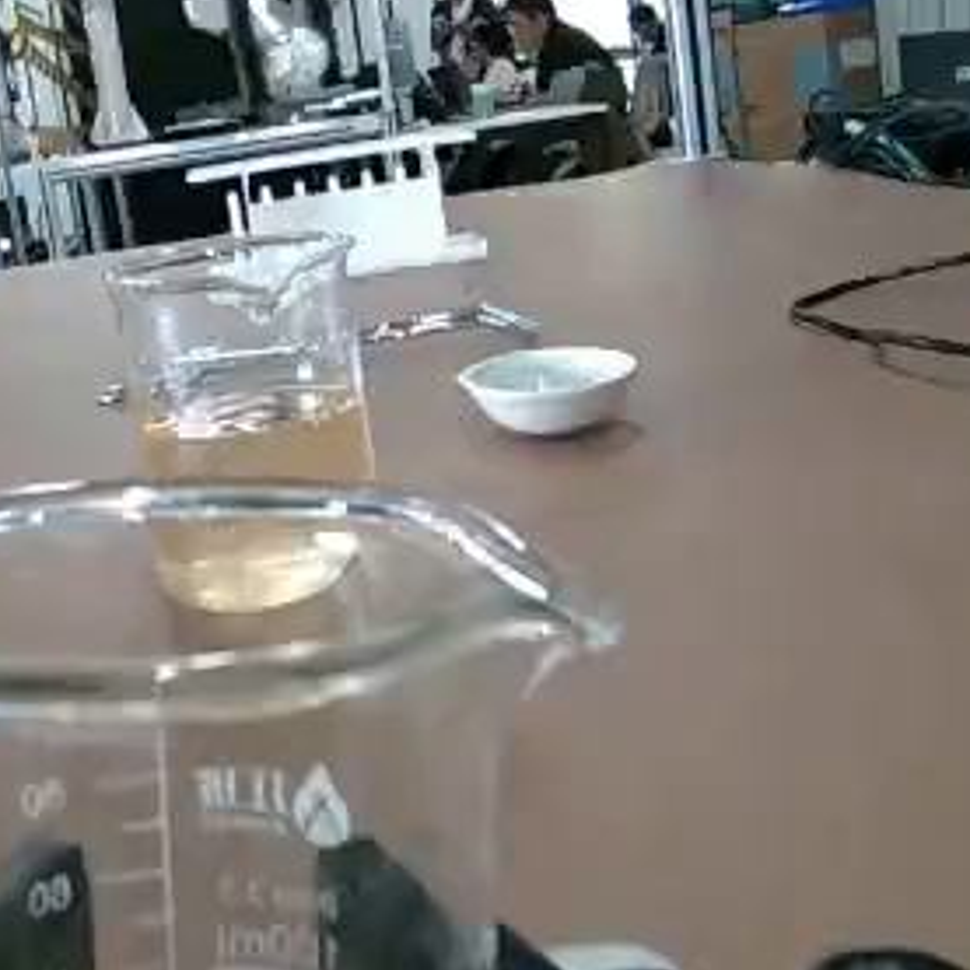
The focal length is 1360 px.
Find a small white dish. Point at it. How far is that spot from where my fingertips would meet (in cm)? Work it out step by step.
Where the fingertips would meet: at (221, 845), depth ≈ 15.6 cm
Small white dish: at (544, 390), depth ≈ 50.4 cm
Ahead = object depth - fingertip depth = 50.4 - 15.6 = 34.8 cm
Right of the fingertips ≈ 10.1 cm
Down from the fingertips ≈ -4.7 cm
Distance = √(ahead² + right² + down²) = √(34.8² + 10.1² + (-4.7)²) = 36.5 cm
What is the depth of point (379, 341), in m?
0.768
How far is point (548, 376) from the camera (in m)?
0.540
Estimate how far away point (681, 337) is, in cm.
66.0
